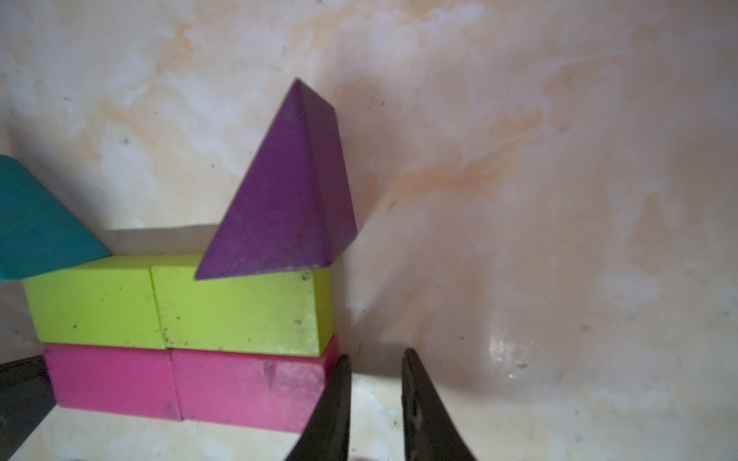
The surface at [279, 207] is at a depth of 63 mm.
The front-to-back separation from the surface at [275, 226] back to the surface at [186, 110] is 30 mm.
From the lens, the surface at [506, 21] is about 74 mm away.
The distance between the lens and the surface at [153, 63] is 93 mm.
